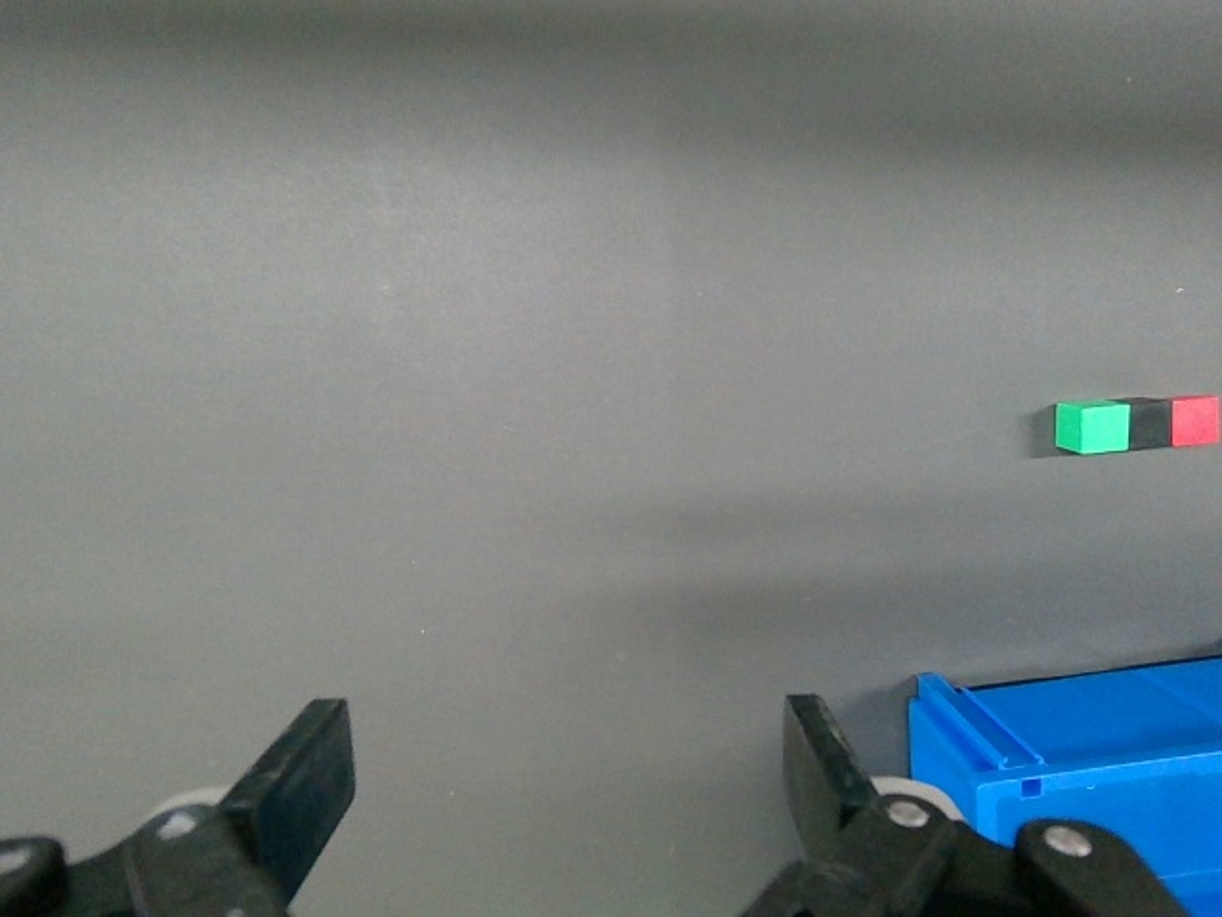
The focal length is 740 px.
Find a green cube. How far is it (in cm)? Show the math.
Position in the image: (1093, 428)
Endpoints: (1093, 402), (1093, 453)
Size in the image = 453 - 402 = 51 px
Real size ≈ 3.9 cm
Distance from the camera = focal length · real size / size in the image = 740 · 3.9 / 51 = 56.6 cm
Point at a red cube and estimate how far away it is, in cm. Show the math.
Position in the image: (1194, 411)
Endpoints: (1195, 396), (1195, 444)
Size in the image = 444 - 396 = 48 px
Real size ≈ 3.8 cm
Distance from the camera = focal length · real size / size in the image = 740 · 3.8 / 48 = 58.6 cm
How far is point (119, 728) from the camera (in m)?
0.59
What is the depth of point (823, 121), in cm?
54.0
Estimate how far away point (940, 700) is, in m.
0.57
